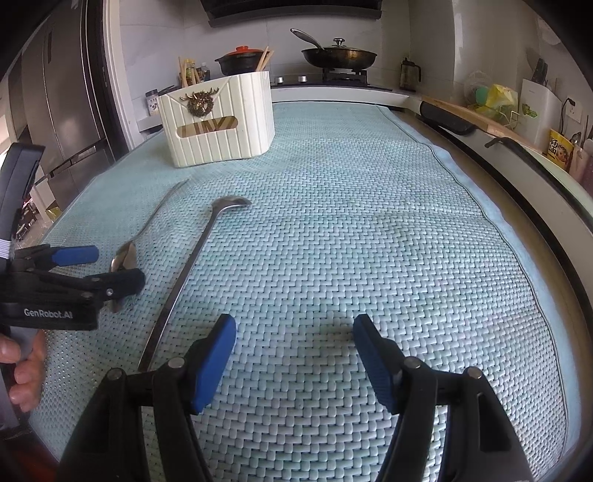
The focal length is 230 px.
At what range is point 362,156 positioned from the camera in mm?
289

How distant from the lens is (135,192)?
0.902 feet

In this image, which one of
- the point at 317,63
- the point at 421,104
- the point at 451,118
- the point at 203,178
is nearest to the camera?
the point at 203,178

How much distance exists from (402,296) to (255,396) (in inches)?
4.17

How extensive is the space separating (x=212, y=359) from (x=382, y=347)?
0.068 m

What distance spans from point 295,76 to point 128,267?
1280 millimetres

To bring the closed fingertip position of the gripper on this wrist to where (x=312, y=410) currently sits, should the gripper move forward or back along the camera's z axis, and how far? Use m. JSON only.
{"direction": "back", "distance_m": 0.037}

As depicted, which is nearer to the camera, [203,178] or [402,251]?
[402,251]

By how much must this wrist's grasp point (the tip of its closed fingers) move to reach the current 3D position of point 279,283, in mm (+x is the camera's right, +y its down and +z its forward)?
(-10, -19, 18)

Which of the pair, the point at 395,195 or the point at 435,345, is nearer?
the point at 435,345

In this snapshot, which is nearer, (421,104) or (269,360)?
(269,360)

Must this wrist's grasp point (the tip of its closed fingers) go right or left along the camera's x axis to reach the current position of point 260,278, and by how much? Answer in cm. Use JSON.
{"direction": "left", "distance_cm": 2.3}

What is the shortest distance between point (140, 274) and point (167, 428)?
5.07 inches

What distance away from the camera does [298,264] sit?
15.8 centimetres

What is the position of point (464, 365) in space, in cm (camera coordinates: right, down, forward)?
(10.1, 6.4, 9.3)

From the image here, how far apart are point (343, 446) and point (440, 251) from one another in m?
0.153

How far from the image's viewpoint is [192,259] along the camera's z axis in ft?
0.540

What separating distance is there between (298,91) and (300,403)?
770 mm

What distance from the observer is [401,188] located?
0.225m

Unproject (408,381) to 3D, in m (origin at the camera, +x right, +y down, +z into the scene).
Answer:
(0.040, 0.043, 0.062)

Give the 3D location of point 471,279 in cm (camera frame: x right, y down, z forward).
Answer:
(13.7, 1.8, 13.4)

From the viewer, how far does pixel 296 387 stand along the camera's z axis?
0.101m

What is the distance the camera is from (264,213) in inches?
7.98

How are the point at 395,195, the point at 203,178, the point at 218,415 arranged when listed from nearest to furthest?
1. the point at 218,415
2. the point at 395,195
3. the point at 203,178

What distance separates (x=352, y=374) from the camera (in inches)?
4.07

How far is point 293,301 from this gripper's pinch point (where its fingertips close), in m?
0.012

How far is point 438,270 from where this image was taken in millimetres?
144
